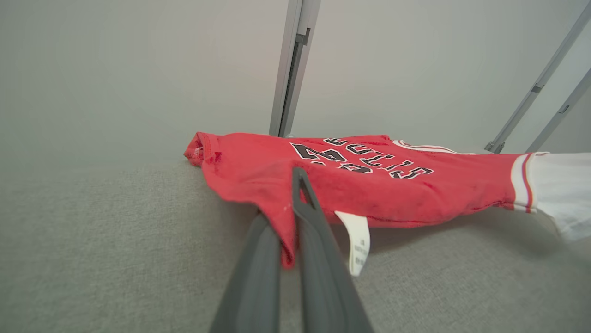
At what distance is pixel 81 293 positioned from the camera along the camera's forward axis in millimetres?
129

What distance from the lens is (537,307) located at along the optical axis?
16.9 cm

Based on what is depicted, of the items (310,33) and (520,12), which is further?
(520,12)

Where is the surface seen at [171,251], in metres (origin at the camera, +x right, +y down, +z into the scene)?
(-0.089, 0.066, 0.162)

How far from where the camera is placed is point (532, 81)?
868mm

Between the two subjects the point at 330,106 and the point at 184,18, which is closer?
the point at 184,18

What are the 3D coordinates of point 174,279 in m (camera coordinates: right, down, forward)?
(-0.078, 0.078, 0.146)

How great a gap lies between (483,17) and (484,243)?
0.715 metres

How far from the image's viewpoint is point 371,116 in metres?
0.691

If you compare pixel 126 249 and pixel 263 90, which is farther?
pixel 263 90

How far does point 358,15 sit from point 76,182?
0.570 meters

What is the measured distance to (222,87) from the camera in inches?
19.14

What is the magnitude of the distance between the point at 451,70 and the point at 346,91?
0.373m

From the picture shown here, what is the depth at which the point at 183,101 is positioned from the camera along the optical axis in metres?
0.473

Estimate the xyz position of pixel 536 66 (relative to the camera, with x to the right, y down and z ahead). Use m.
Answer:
(0.930, -0.363, 0.818)

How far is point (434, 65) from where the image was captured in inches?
25.92

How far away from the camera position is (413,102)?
717 millimetres

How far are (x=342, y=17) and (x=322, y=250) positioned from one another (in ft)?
1.814

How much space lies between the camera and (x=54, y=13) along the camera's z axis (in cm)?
32.6

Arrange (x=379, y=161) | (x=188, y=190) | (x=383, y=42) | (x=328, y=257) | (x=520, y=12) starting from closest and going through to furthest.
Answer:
(x=328, y=257)
(x=188, y=190)
(x=379, y=161)
(x=383, y=42)
(x=520, y=12)

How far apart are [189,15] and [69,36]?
0.195 metres

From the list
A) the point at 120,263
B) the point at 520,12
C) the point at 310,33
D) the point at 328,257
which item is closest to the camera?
the point at 328,257

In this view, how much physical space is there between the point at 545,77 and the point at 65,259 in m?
1.425
